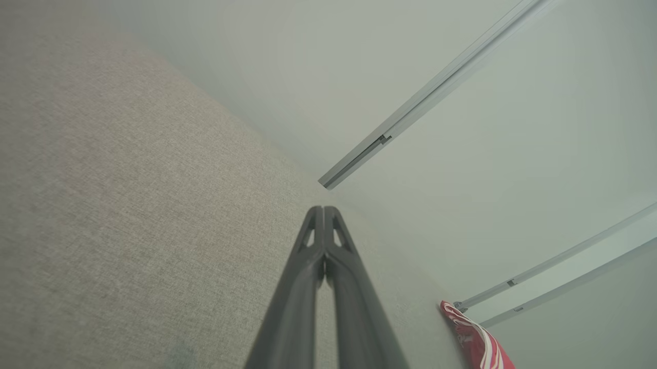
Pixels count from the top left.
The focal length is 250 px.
Determine whether pixel 377,135 or the garment at 475,341 is closer to the camera. Reply in plain English. Answer: The garment at 475,341.
How do pixel 475,201 and pixel 290,75 compare, which is closer to the camera? Reply in plain English. Answer: Pixel 290,75 is nearer.
How far does pixel 104,313 lie from the point of view of this shot? Give it in inches. Reply in plain English. Answer: The camera is 5.2 in from pixel 104,313.
Estimate how far pixel 227,24 lies from the garment at 475,341 in the physical scene. Give it in inches. Reply in plain English. Answer: About 33.7 in.
Pixel 227,24 — depth? Give it in inches. Reply in plain English. Answer: Around 22.2 in.
Give me the depth of pixel 526,50. Give it in inches. Reply in plain English. Answer: Roughly 25.2 in from the viewpoint.
Please report the distance between the lens and pixel 534,238. Give it in inches. Reply in plain English. Answer: I'd say 40.5 in.
I want to know how far pixel 526,50 is from pixel 290,75. Give it in inches. Reply in plain English. Answer: Roughly 24.9 in in a straight line.
